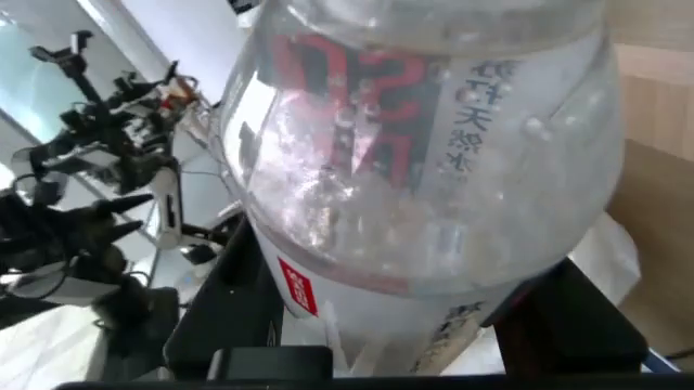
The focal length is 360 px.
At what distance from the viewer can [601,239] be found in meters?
0.385

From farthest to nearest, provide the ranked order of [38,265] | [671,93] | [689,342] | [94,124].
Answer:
[94,124] → [38,265] → [671,93] → [689,342]

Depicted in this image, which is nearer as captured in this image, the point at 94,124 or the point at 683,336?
the point at 683,336

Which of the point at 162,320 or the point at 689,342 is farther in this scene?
the point at 162,320

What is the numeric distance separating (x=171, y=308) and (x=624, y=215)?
0.804 m

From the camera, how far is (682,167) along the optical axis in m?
0.448

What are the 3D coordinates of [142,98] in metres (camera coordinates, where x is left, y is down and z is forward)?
(1.143, -0.557, 1.984)

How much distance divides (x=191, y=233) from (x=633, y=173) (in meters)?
2.307

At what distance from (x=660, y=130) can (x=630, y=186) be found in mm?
87

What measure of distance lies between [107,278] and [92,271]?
30mm

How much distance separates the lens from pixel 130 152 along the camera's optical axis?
1.555m

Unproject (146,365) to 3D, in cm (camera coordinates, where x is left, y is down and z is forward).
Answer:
(34.7, 29.8, 61.6)

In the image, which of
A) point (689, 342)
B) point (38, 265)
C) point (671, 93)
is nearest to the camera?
point (689, 342)

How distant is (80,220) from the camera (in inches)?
23.98

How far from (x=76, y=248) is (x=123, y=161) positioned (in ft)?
3.398

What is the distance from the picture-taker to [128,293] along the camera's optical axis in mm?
677

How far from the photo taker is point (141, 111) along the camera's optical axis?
1959mm

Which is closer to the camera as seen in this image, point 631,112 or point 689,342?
point 689,342

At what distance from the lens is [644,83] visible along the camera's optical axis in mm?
451

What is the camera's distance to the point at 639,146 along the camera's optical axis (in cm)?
50.2

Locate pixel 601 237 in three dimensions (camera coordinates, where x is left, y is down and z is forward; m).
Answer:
(-0.284, 0.046, 0.386)

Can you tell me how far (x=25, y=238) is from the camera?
55.5cm

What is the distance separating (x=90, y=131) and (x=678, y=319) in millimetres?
1780
